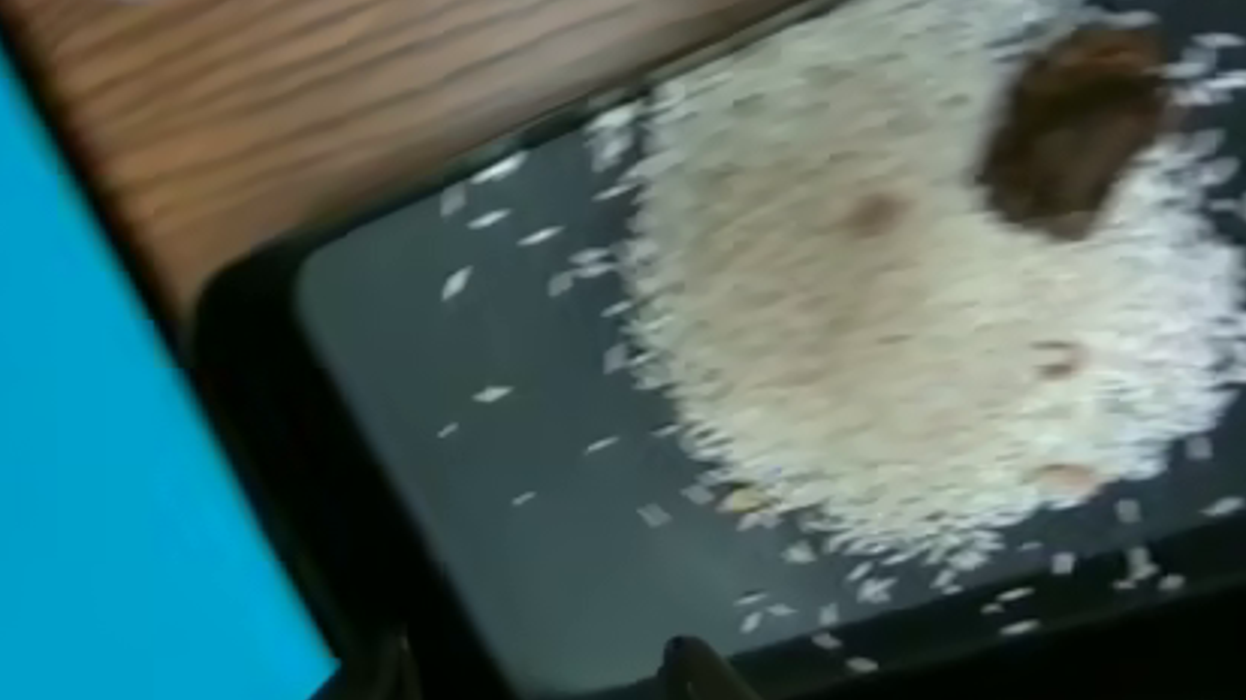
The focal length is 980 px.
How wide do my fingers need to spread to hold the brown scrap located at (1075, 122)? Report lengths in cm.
2.8 cm
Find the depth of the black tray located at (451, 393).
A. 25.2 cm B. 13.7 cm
A. 25.2 cm
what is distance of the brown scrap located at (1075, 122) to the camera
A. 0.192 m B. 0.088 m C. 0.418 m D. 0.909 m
A. 0.192 m
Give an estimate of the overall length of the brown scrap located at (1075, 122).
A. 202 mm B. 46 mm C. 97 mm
B. 46 mm
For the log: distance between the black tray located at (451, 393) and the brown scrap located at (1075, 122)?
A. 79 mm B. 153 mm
B. 153 mm
